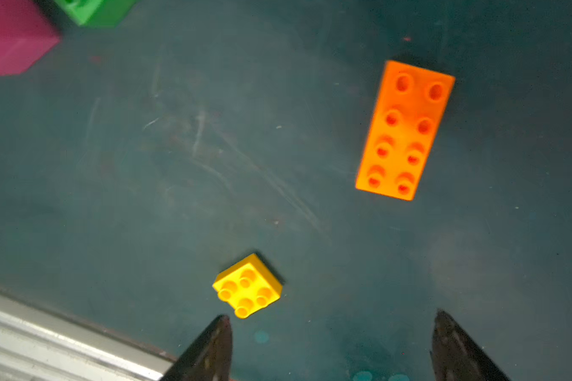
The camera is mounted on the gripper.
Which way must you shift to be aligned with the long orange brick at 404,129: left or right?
The long orange brick at 404,129? right.
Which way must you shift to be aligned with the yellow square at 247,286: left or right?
The yellow square at 247,286? left.
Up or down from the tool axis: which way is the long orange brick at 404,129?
Move the gripper up.
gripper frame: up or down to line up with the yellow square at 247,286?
It's down in the gripper's frame.
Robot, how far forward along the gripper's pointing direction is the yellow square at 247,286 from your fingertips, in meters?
Something like 0.071 meters.
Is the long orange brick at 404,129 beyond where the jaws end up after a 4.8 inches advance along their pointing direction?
No
